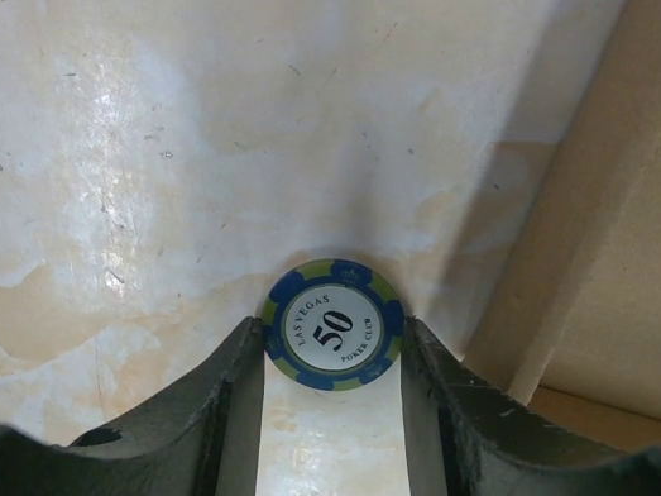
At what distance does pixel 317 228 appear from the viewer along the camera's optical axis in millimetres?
142

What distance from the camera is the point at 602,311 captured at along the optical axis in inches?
5.74

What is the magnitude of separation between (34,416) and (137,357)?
0.042 m

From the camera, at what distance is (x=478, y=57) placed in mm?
126

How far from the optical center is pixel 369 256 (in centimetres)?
14.4

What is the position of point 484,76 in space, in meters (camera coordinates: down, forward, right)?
(-0.040, 0.127, 0.036)

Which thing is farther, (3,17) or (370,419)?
(370,419)

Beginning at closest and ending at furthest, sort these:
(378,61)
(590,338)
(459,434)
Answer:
(459,434)
(378,61)
(590,338)

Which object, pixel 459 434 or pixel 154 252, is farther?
pixel 154 252

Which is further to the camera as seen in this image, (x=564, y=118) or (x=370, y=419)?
(x=370, y=419)

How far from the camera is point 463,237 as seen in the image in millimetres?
141

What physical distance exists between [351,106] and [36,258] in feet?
0.310

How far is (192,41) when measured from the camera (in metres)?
0.127

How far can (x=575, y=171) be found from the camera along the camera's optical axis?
4.73 inches

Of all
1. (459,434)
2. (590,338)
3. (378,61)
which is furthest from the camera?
(590,338)

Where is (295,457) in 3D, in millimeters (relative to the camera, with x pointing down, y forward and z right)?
(65, 168, -11)

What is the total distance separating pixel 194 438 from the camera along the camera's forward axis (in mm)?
73

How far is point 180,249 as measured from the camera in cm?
14.6

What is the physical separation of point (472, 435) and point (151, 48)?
10.9 centimetres

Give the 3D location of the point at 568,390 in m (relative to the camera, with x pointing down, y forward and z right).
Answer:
(0.041, 0.154, 0.068)

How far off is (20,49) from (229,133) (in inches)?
2.06
